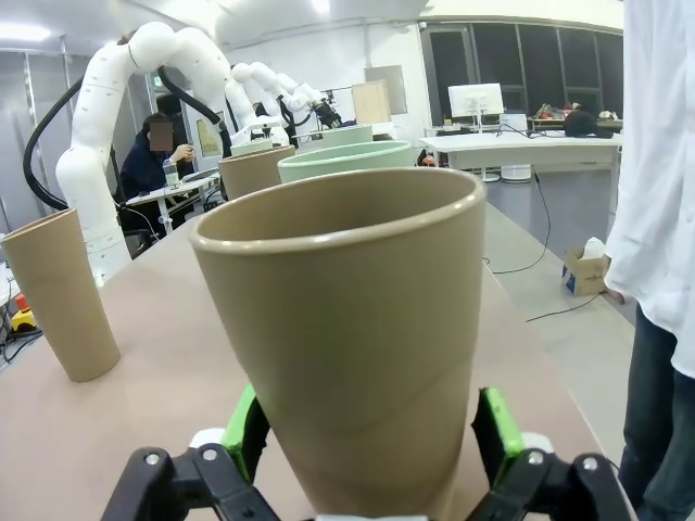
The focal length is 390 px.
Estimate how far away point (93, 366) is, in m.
0.32
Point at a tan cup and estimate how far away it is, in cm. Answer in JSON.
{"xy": [252, 173], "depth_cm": 38.0}
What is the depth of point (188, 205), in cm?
272.4
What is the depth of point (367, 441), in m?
0.10
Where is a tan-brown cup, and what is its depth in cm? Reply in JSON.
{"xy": [343, 277], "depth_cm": 7.8}
